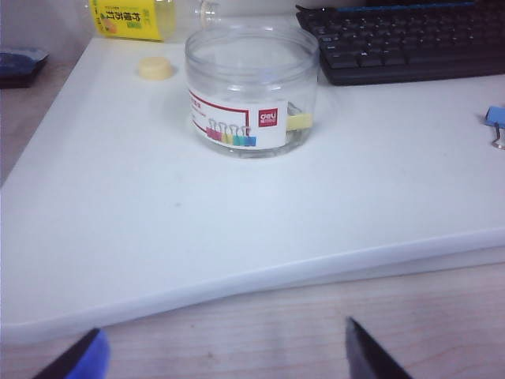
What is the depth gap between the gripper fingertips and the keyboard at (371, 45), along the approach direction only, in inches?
13.1 inches forward.

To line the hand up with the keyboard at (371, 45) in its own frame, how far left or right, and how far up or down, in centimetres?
It's 12.1 centimetres to the right and 3.0 centimetres up.

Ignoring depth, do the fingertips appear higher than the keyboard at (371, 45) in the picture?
No.

